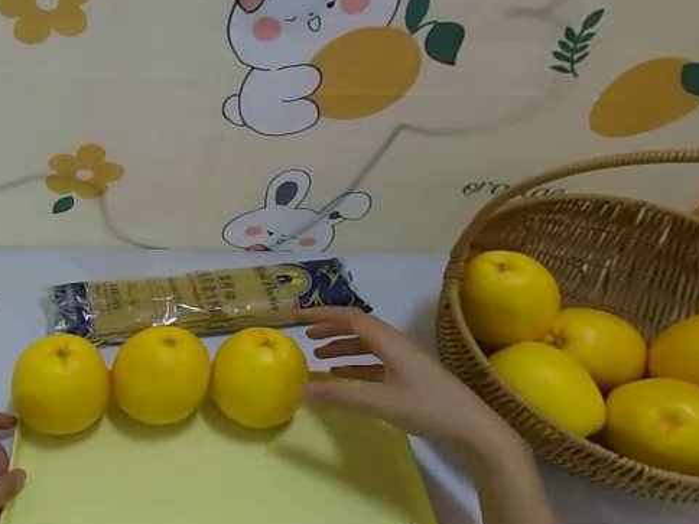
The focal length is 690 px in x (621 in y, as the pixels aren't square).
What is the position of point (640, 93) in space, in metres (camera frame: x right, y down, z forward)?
(0.228, -0.156, 0.660)

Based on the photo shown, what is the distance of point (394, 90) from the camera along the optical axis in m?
0.584

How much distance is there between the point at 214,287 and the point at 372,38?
0.273m

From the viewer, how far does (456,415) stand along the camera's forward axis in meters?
0.468

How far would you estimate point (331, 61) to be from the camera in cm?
54.3

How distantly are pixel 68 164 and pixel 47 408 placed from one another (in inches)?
9.67

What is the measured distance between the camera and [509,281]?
58.9cm

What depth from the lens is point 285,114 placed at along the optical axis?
576mm

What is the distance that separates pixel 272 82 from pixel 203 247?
24.1cm

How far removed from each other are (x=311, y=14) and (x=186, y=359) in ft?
0.963

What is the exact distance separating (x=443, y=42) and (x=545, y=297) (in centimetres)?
22.8

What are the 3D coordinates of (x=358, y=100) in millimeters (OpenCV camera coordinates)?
(7, -145, 585)

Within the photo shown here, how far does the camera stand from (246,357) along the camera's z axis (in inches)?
20.37

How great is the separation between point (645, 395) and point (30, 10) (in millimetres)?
524

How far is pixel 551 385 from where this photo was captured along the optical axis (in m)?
0.574

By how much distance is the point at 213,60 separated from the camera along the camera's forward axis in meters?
0.519

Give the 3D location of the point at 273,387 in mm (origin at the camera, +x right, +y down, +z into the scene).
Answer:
(-55, 103, 522)

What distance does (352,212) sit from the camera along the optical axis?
71.0cm
